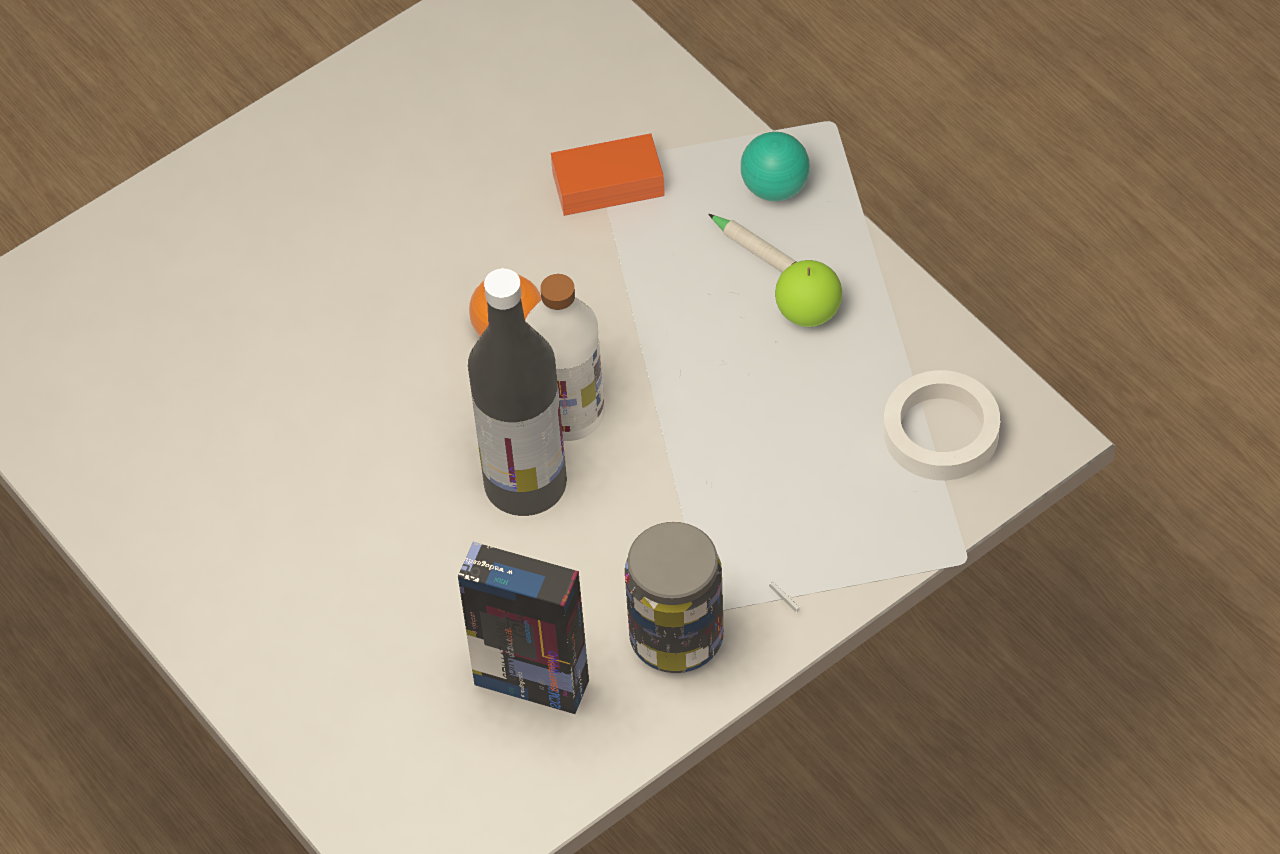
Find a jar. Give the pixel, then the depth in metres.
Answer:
(674, 597), 2.800 metres

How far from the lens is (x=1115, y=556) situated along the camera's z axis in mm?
3663

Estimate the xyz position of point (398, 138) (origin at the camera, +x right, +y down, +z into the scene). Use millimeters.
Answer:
(-237, -283, 3257)

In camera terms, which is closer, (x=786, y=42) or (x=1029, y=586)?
(x=1029, y=586)

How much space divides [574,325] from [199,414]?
390 millimetres

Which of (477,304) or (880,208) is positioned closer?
(477,304)

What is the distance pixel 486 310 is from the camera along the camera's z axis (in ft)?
10.05

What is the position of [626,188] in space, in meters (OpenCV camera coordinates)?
(-0.013, -0.228, 3.180)

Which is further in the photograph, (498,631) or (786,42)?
(786,42)

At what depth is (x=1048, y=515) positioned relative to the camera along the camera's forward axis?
3.70 m

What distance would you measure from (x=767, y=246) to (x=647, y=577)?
46.2cm

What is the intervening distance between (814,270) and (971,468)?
0.24 m

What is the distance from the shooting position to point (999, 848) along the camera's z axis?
3467 mm

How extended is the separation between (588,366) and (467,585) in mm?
293

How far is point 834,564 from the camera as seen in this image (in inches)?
116.59

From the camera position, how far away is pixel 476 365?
285.2 centimetres

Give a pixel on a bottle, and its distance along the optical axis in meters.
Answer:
(572, 354), 2.938 meters

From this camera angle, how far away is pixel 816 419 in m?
3.05

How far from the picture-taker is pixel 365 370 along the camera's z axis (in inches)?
122.09
